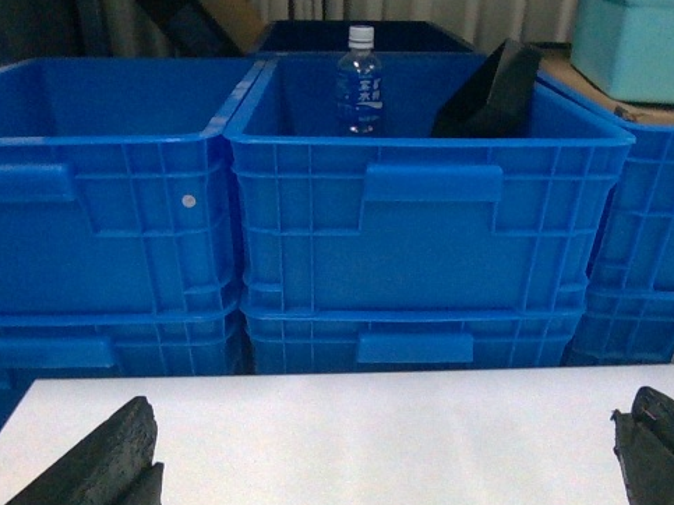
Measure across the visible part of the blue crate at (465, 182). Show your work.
Real size ≈ 29.7 cm
Opposite edges: (239, 182), (613, 182)
Size in the image = 613 - 239 = 374 px
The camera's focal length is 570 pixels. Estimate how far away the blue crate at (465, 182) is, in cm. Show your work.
Depth = focal length × real size / size in the image = 570 × 29.7 / 374 = 45.3 cm
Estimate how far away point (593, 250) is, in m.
0.536
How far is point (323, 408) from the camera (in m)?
0.472
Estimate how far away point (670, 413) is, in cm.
9.1
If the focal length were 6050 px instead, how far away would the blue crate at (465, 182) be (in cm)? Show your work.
Depth = focal length × real size / size in the image = 6050 × 29.7 / 374 = 480.4 cm
